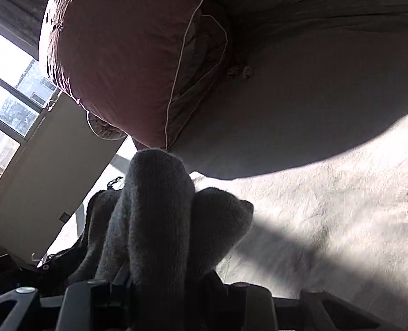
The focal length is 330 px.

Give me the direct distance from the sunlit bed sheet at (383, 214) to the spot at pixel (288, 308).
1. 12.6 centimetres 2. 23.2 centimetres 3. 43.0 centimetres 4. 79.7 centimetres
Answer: 2.
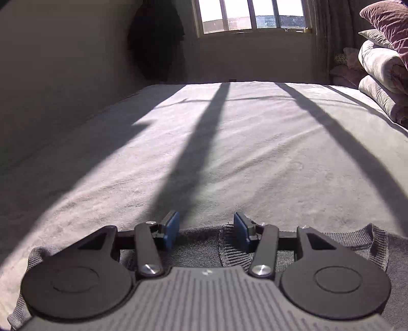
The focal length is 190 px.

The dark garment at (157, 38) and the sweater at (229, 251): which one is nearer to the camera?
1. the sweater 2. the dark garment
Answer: 1.
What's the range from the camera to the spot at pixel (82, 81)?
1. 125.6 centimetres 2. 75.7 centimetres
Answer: 1.
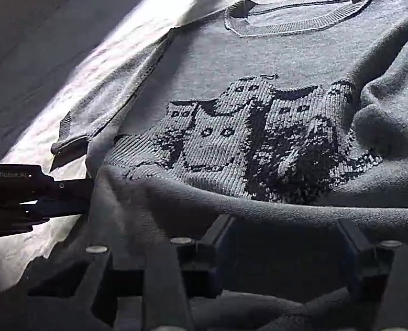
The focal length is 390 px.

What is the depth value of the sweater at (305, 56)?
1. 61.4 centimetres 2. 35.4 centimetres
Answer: 2.
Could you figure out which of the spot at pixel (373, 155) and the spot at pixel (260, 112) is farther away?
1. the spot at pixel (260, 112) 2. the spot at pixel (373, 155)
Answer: 1.
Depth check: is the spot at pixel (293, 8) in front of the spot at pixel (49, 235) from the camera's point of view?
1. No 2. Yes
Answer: 1.
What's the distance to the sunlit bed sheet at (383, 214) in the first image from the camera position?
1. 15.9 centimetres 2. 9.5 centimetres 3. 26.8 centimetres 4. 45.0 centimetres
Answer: 3.
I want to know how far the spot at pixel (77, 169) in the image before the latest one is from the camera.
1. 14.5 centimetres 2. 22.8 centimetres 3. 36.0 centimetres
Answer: 3.
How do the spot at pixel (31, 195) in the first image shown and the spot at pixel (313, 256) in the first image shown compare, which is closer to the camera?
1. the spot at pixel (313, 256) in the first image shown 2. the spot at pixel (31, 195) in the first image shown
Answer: 1.
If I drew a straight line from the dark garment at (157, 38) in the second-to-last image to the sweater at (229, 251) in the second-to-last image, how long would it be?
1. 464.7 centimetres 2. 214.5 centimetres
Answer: 2.
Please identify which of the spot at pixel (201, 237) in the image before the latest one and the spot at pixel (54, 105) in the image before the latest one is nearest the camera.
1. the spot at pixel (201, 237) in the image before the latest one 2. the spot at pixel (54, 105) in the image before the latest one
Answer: 1.
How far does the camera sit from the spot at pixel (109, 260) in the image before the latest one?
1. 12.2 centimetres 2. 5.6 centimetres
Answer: 2.
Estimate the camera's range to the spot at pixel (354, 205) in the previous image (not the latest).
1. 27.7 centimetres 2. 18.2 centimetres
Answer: 2.
